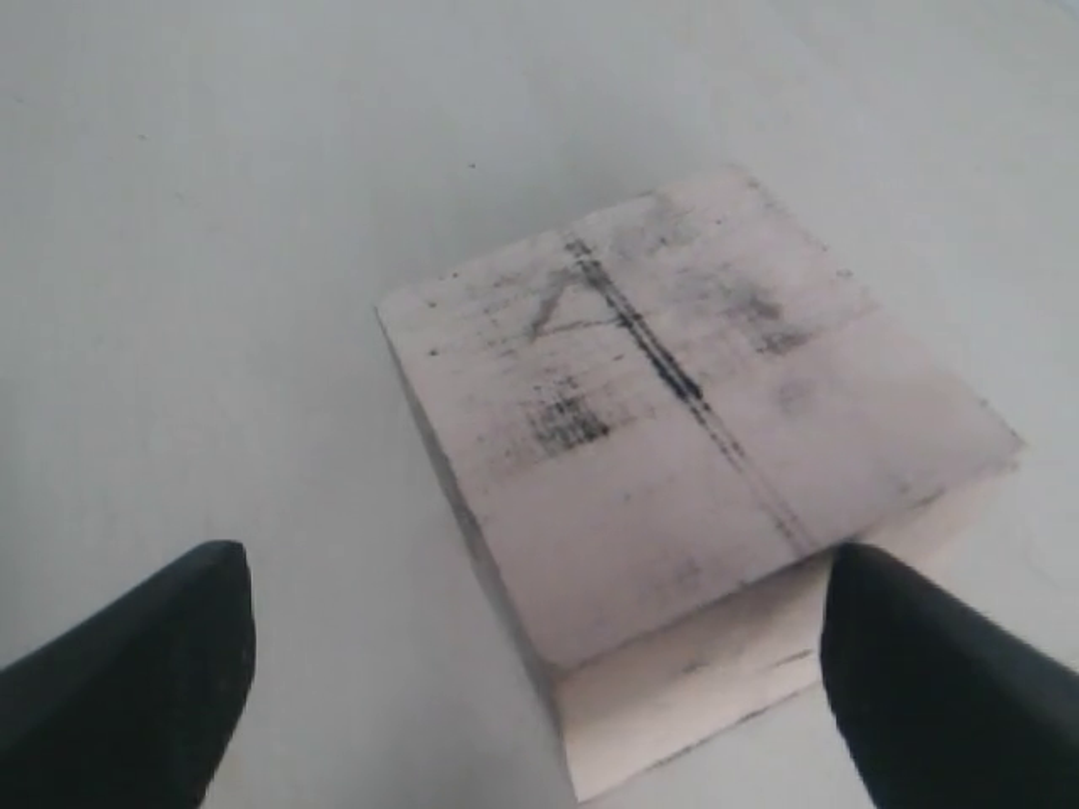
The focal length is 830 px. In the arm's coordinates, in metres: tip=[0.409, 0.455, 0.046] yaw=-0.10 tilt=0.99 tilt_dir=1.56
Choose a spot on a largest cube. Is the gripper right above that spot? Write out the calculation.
Largest cube: at (675, 437)
Going straight down, the gripper lands at: (548, 604)
Offset right in the image ≈ 0.020 m
Offset up in the image ≈ 0.021 m
Image right, in the arm's axes = (cos(yaw), sin(yaw)) = (cos(-0.10), sin(-0.10)) = (0.995, -0.100)
Image up, in the arm's axes = (-sin(yaw), cos(yaw)) = (0.100, 0.995)
Move = offset right * image right + offset up * image up = 0.020 * (0.995, -0.100) + 0.021 * (0.100, 0.995) = (0.022, 0.019) m
New position = tip + move = (0.409, 0.455) + (0.022, 0.019) = (0.431, 0.474) m
Length of the move = sqrt(0.022^2 + 0.019^2) = 0.029 m
Lined up (within 0.02 m)? 0.029 >= 0.02, so no
